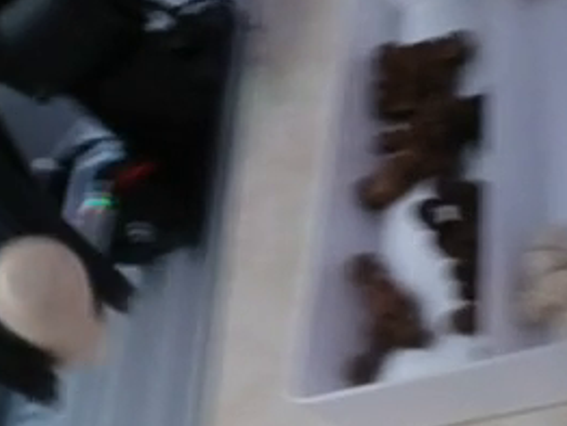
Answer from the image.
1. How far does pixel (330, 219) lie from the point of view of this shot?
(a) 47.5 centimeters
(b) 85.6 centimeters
a
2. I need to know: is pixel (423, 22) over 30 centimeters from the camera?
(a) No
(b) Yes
b
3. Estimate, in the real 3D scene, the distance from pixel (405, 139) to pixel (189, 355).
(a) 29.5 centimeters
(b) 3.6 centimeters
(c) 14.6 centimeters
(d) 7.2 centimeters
c
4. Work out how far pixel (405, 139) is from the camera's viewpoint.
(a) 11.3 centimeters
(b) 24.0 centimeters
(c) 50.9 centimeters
c
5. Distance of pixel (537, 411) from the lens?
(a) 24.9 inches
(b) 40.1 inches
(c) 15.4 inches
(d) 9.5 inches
c
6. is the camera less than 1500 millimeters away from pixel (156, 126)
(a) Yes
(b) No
a
